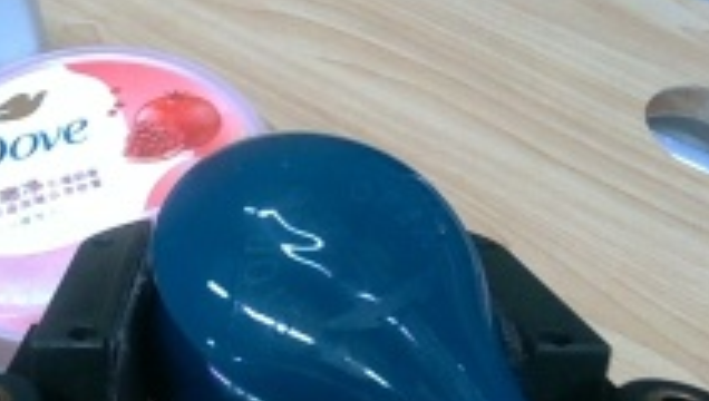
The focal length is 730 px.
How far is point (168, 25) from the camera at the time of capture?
0.324m

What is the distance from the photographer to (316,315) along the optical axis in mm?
77

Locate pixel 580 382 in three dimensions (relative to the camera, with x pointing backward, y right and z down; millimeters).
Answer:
(-81, 23, 19)

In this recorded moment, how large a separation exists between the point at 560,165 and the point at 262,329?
0.241 metres

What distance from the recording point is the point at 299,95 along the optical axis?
1.003 feet

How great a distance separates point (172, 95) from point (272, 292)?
0.423 ft

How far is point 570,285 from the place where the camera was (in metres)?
0.263

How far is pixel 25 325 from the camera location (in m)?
0.145

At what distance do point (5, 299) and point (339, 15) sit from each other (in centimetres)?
23.2

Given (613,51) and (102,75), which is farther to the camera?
(613,51)

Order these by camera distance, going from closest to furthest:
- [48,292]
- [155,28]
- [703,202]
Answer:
[48,292]
[703,202]
[155,28]

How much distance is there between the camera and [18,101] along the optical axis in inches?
7.30

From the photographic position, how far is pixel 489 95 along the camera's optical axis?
1.050 feet

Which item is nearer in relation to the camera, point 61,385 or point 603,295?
point 61,385

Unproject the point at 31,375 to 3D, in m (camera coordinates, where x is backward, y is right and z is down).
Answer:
(-0.069, -0.033, 0.018)

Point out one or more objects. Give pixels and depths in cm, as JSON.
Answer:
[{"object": "Dove tub", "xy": [41, 185], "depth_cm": 16.9}]

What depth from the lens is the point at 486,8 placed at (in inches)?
14.12

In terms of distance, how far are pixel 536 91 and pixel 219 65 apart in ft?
0.437
